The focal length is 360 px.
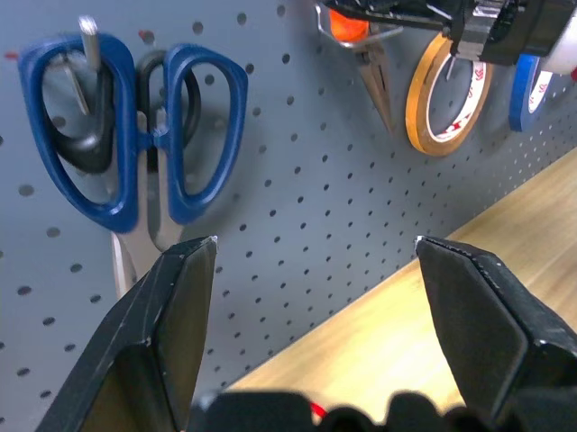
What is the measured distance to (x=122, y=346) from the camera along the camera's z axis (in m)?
0.061

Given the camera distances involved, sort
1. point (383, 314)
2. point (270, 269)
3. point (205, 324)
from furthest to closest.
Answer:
point (383, 314), point (270, 269), point (205, 324)

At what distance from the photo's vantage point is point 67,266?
18.2 cm

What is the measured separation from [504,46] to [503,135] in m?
0.286

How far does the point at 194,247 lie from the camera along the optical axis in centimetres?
9.1

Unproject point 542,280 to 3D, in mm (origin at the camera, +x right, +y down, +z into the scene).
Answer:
(258, 64, 357)

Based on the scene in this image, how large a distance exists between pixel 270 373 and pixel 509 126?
0.335 meters

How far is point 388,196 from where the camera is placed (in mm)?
319

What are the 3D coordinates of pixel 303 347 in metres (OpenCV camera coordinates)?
(0.013, 0.119, 0.324)

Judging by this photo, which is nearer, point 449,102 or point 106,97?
point 106,97

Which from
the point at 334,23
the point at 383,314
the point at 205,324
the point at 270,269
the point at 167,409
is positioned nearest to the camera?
the point at 167,409

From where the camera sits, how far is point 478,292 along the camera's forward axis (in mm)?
76

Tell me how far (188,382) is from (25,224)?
5.35 inches

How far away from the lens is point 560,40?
0.466ft

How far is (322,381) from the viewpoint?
0.299 metres

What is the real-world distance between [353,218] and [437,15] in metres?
0.176

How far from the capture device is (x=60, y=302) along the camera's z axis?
18.9 cm

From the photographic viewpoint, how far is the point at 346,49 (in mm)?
221

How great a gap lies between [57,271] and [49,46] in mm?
114

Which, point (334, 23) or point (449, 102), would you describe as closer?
point (334, 23)

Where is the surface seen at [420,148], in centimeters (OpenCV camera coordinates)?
(11.3, -5.9, 30.3)

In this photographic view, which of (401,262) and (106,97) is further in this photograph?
(401,262)

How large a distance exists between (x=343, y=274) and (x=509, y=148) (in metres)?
0.265
